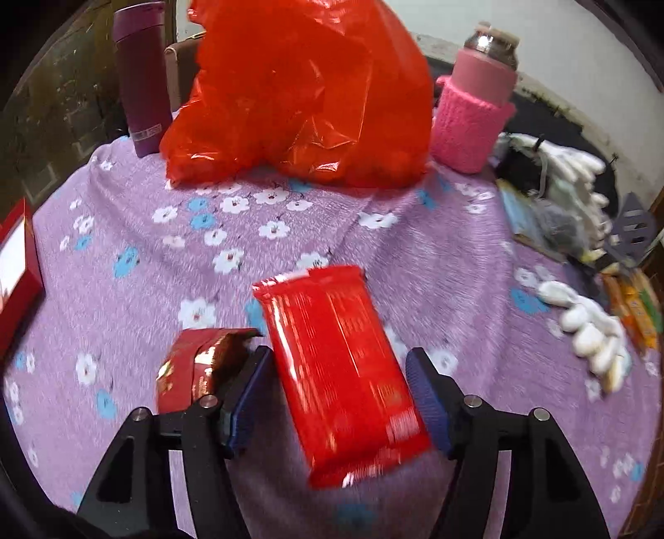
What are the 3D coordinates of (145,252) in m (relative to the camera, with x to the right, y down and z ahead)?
(-0.145, -0.025, 0.150)

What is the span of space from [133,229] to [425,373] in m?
0.232

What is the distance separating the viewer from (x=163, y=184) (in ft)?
0.642

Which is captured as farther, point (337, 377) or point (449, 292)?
point (449, 292)

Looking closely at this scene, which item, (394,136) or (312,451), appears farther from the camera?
(394,136)

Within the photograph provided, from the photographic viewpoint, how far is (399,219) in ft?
0.578

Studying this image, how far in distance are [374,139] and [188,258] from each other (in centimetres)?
15.7

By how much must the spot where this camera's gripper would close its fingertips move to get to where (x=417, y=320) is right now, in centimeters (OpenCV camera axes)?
(4.5, -1.6, 1.4)

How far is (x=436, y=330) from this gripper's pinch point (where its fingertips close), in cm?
5.9

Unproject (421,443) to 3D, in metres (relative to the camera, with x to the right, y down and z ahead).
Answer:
(0.037, 0.071, 0.095)

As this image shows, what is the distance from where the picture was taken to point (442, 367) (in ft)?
0.426

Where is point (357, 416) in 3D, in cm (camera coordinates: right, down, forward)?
(0.8, 5.5, 9.8)

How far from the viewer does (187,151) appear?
0.169 meters

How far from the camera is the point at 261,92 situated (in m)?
0.145

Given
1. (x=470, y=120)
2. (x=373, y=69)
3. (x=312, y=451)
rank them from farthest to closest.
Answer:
(x=470, y=120)
(x=373, y=69)
(x=312, y=451)

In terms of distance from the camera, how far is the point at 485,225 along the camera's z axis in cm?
19.3

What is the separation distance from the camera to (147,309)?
0.421 feet

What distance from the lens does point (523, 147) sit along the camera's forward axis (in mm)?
223

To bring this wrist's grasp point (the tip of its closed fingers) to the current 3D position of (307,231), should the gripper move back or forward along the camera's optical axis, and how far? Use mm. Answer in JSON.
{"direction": "forward", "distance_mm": 41}

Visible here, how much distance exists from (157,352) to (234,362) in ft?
0.189

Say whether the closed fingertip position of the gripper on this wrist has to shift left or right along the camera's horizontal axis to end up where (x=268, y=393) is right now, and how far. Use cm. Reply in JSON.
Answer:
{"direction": "left", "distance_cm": 3.6}

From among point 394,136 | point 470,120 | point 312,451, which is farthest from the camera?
point 470,120

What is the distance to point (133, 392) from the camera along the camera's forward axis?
0.327 ft

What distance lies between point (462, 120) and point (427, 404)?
26.1 centimetres

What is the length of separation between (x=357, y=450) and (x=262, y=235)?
0.142m

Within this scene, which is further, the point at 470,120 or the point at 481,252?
the point at 470,120

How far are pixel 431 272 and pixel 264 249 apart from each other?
111 mm
